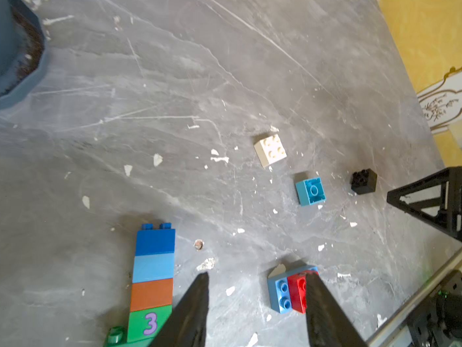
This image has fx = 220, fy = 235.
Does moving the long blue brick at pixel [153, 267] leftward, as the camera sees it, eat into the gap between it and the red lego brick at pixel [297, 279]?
no
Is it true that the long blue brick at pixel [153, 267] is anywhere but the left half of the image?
no
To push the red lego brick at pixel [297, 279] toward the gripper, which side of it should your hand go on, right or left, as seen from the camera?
right
